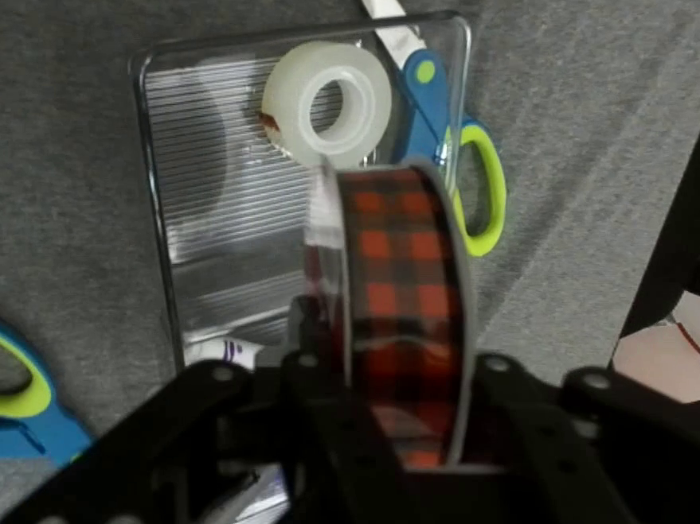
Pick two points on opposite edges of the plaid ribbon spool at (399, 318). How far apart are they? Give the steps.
Actual size ≈ 3.2 cm
Edge pixels: (328, 324), (464, 314)
Size in pixels = √((464 - 328)² + (324 - 314)²) = 136 px
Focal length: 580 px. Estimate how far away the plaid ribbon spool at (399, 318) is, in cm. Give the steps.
Distance = focal length × actual size / size in pixels = 580 × 3.2 / 136 = 13.6 cm
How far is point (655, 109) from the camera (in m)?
0.37
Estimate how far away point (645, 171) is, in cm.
39.4
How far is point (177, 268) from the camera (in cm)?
27.5
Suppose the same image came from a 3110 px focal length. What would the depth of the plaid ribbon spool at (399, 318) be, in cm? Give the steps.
Distance = focal length × actual size / size in pixels = 3110 × 3.2 / 136 = 73.2 cm
